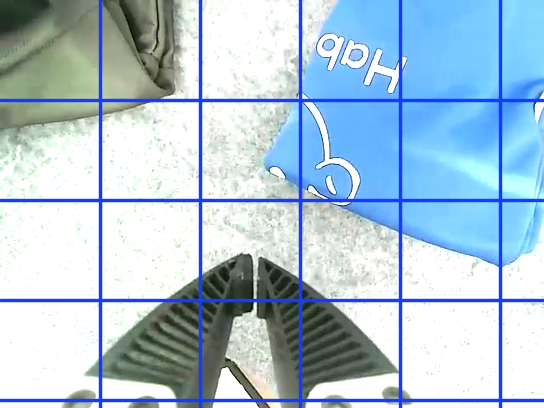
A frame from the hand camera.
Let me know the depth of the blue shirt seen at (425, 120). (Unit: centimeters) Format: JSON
{"result_cm": 20.7}
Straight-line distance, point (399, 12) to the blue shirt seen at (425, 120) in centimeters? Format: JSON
{"result_cm": 6.1}
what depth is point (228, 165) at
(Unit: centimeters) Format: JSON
{"result_cm": 25.6}
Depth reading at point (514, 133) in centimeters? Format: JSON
{"result_cm": 20.1}
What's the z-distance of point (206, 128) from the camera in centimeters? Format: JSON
{"result_cm": 25.2}
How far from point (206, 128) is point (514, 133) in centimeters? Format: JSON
{"result_cm": 17.9}
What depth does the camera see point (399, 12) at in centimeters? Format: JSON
{"result_cm": 21.0}
